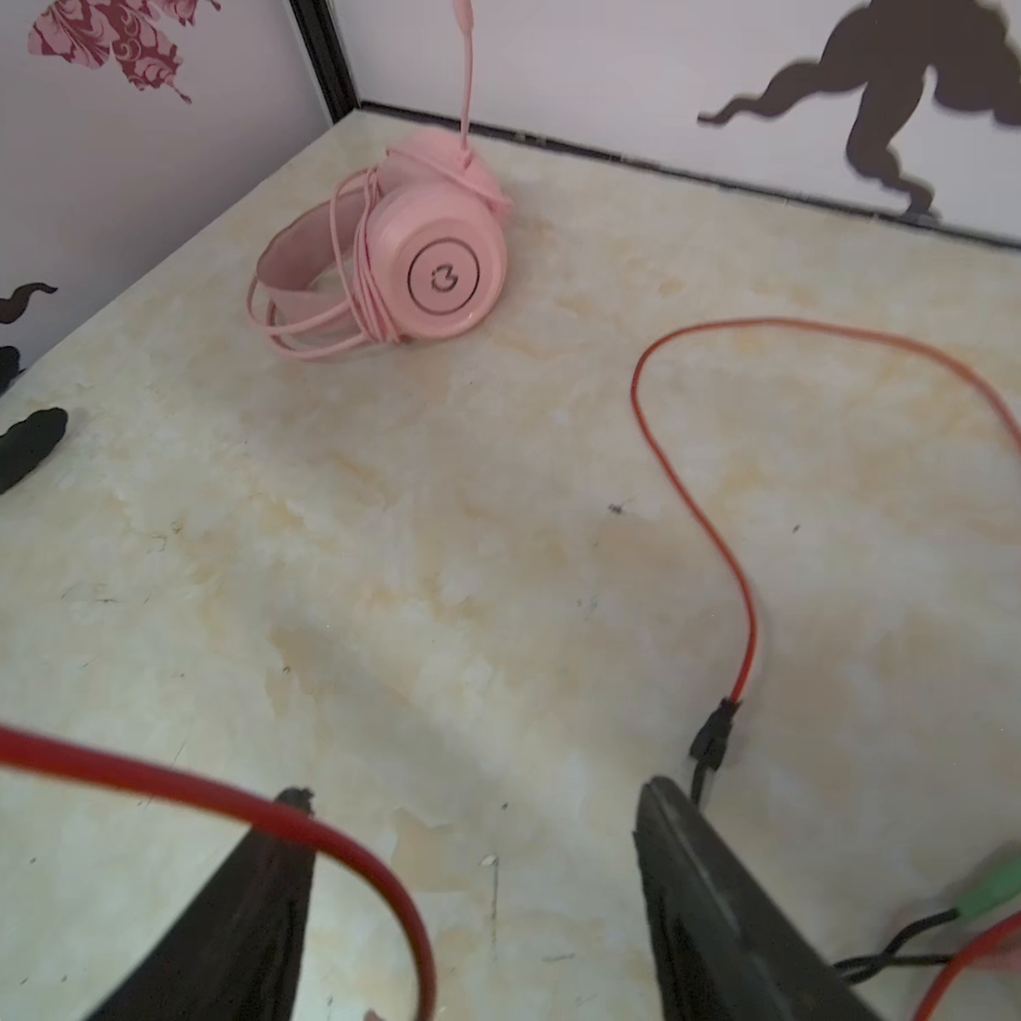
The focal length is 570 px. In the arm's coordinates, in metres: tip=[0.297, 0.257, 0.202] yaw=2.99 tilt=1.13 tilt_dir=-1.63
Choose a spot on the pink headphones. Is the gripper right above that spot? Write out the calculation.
Pink headphones: at (414, 214)
Spot straight below the gripper: (557, 896)
Gap right in the image ~ -0.049 m
Gap up in the image ~ 0.335 m
Image right, in the arm's axes = (cos(yaw), sin(yaw)) = (cos(2.99), sin(2.99)) = (-0.989, 0.151)
Image up, in the arm's axes = (-sin(yaw), cos(yaw)) = (-0.151, -0.989)
Move = gap right * image right + gap up * image up = -0.049 * (-0.989, 0.151) + 0.335 * (-0.151, -0.989) = (-0.002, -0.339) m
Goal = tip + move = (0.297, 0.257) + (-0.002, -0.339) = (0.295, -0.082) m
Distance to move = sqrt((-0.002)**2 + (-0.339)**2) = 0.339 m
Lined up (within 0.02 m)? 0.339 >= 0.02, so no
